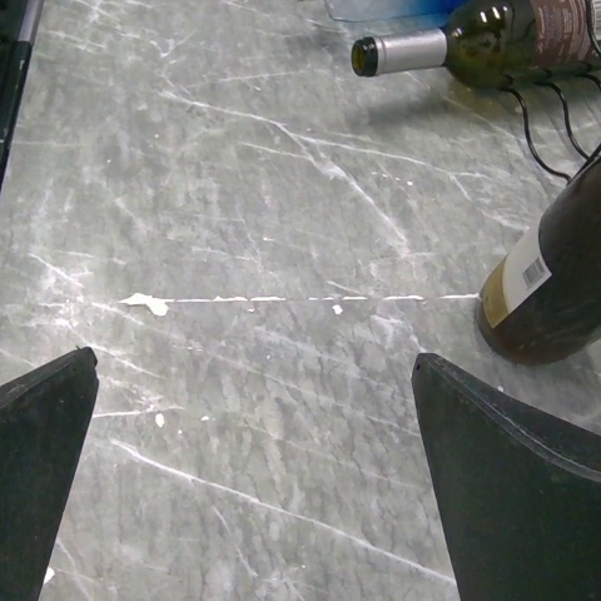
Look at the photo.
If the gripper slid straight sideways into the black cap at <363, 49>, which side of the black cap at <363, 49>, as the camera sees it, would not take the hit, left or right? Return JSON.
Answer: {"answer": "right"}
From the camera's view, which side of the gripper, left or right, is opposite the side the black cap at <363, 49> is on? Return JSON.
Answer: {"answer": "left"}
